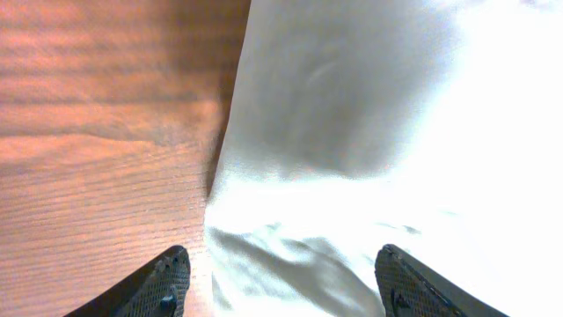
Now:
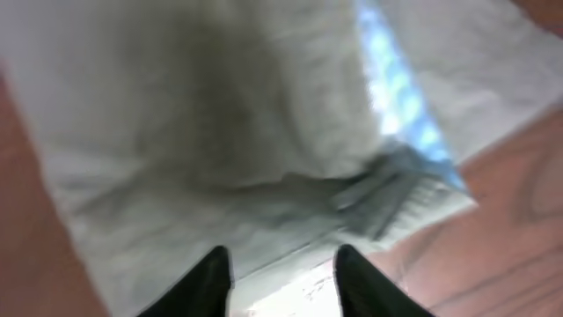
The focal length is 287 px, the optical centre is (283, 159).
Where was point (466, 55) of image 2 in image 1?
out of view
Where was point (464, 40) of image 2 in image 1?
out of view
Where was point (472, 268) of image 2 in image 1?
out of view
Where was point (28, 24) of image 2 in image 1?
out of view
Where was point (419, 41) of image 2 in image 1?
out of view
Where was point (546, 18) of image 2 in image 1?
out of view
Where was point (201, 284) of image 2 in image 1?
on the gripper
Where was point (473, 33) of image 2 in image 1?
out of view
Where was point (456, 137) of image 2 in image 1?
out of view
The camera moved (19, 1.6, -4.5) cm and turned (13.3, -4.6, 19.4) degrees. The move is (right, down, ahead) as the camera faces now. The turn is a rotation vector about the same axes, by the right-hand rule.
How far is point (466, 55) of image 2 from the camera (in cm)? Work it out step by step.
In image 1: out of view, so can't triangulate
Estimated depth ≈ 21.1 cm
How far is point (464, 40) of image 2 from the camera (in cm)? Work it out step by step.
In image 1: out of view, so can't triangulate
Estimated depth ≈ 21.1 cm
